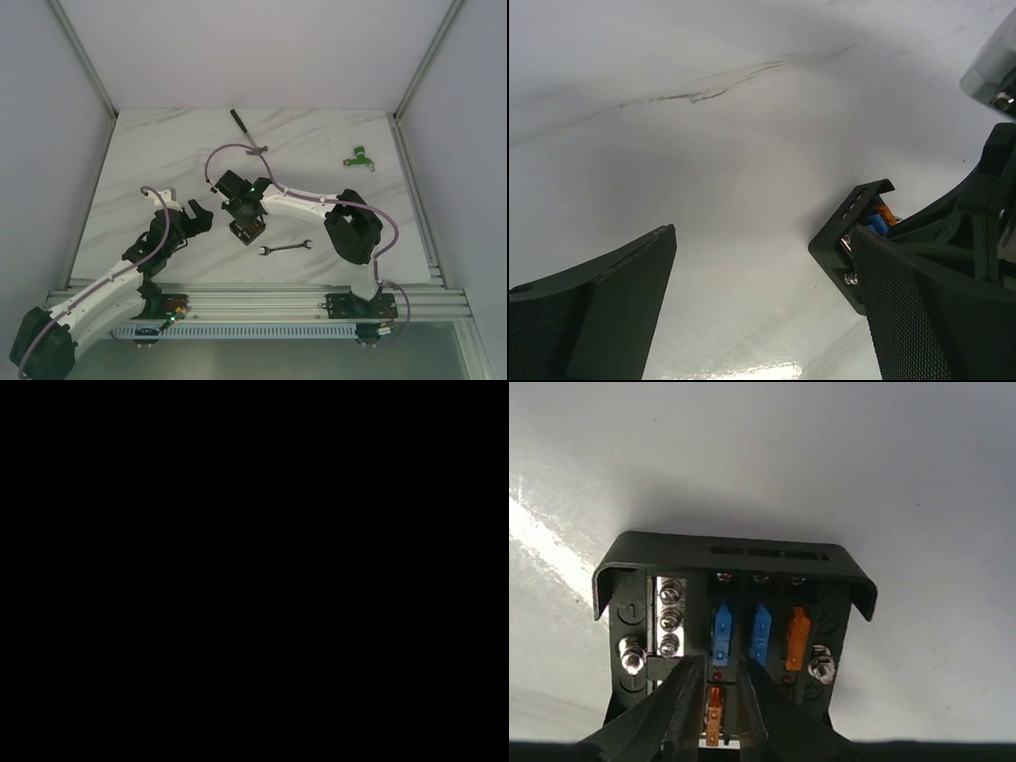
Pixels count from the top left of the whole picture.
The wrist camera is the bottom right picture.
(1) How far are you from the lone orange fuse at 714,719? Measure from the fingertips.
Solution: 0.9 inches from the fingertips.
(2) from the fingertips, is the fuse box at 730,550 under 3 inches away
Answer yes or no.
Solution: yes
